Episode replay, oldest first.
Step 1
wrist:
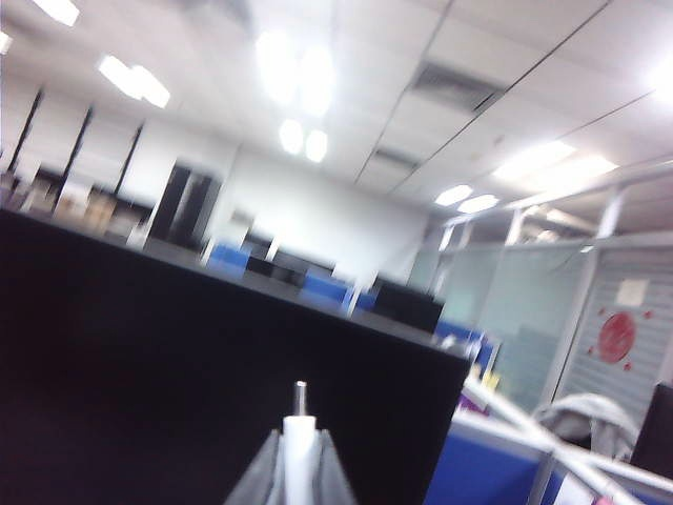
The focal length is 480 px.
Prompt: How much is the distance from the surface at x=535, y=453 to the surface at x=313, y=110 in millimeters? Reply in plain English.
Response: Roughly 3828 millimeters.

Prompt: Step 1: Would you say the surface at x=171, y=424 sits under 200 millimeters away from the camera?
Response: No

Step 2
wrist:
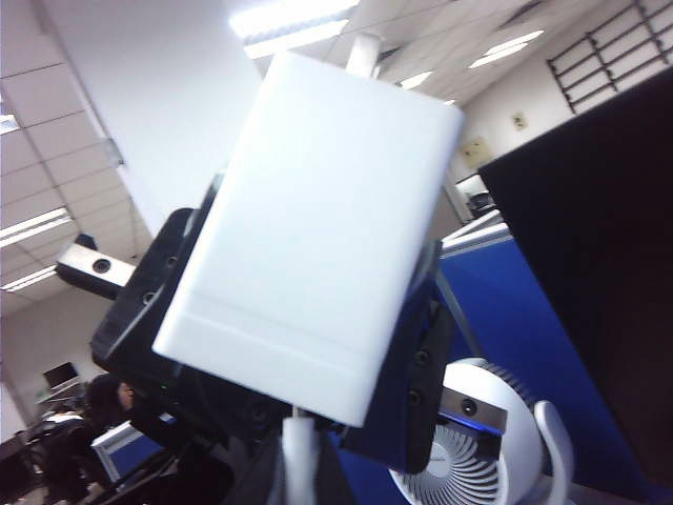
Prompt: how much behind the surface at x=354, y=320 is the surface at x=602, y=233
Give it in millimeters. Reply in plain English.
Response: Approximately 300 millimeters.

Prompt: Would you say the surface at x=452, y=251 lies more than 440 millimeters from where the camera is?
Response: Yes

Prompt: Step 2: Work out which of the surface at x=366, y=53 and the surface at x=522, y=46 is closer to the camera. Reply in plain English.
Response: the surface at x=366, y=53

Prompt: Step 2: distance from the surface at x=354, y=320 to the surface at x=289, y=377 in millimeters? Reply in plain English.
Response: ~16 millimeters

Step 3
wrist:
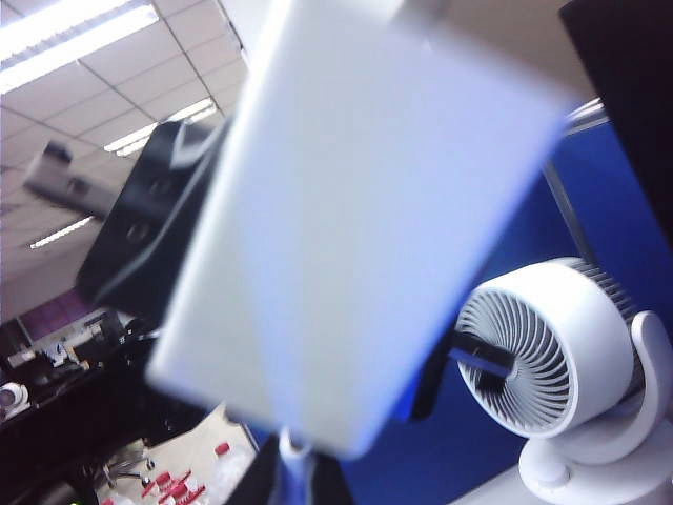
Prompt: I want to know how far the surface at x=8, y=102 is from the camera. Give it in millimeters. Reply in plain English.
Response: 2795 millimeters.

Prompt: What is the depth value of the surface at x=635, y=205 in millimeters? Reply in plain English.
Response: About 635 millimeters from the camera.

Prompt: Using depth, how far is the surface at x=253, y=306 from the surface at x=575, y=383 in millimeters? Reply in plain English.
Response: It's about 561 millimeters.

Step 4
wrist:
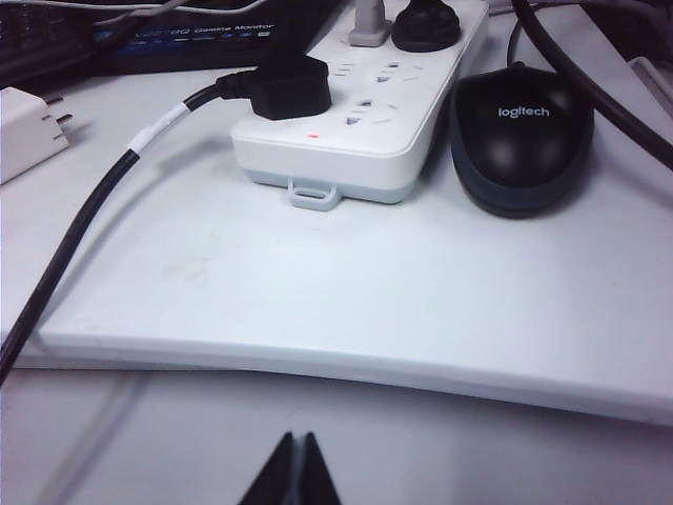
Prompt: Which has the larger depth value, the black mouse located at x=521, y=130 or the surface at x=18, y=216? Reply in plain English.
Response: The surface at x=18, y=216 is more distant.

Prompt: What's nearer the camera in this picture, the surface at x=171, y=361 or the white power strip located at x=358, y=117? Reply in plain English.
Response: The surface at x=171, y=361 is closest.

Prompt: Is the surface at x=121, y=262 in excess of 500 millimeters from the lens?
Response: No

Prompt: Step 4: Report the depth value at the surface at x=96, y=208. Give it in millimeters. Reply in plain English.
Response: 223 millimeters from the camera.

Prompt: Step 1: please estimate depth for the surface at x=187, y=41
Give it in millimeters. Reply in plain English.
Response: Roughly 3589 millimeters from the viewpoint.

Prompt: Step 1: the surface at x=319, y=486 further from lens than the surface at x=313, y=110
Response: No

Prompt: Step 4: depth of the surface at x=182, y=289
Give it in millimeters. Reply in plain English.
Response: It's 191 millimeters away.

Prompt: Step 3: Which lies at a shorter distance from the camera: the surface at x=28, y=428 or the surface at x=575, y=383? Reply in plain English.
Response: It looks like the surface at x=28, y=428 is nearer.

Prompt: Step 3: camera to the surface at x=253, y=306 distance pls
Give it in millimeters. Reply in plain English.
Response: 74 millimeters or so.

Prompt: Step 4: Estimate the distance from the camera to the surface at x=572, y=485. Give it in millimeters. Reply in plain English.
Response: That's 153 millimeters.

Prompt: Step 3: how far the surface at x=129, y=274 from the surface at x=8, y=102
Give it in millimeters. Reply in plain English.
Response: roughly 3378 millimeters

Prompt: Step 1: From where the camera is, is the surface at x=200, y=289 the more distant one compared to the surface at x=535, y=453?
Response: No

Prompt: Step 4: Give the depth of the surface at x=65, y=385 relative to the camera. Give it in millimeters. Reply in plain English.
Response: I'd estimate 210 millimeters.

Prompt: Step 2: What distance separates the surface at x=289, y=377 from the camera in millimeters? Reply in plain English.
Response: Roughly 86 millimeters from the viewpoint.

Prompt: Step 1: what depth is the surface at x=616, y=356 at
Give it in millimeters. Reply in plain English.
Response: It's 2444 millimeters away.

